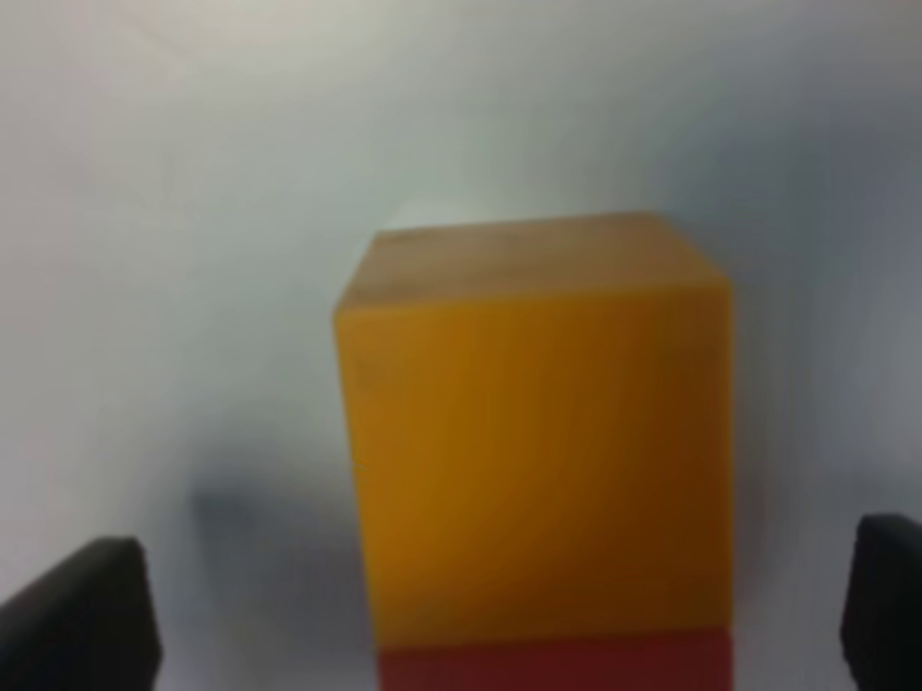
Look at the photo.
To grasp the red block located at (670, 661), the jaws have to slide right.
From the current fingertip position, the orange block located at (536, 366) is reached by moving 0.5 centimetres right, 3.6 centimetres up and 1.4 centimetres back.
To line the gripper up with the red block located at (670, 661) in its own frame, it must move 0.1 centimetres down.
